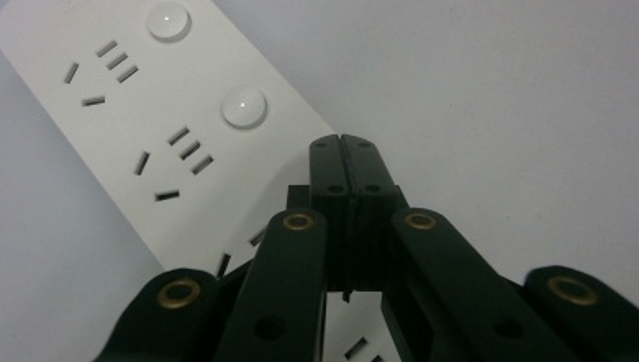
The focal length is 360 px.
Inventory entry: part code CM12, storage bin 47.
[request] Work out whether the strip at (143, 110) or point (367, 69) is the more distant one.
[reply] Point (367, 69)
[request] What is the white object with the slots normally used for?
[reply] Plugging in electrical devices
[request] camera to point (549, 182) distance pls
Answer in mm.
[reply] 138mm
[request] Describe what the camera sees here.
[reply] A black gripper with its jaws closed reaches in from the bottom of the view. Beneath it, a white power strip with slotted sockets and round white buttons lies at an angle on a plain, pale surface.
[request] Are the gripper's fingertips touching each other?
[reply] Yes, they look closed together.
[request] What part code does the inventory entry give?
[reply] The part code in the entry is CM12.
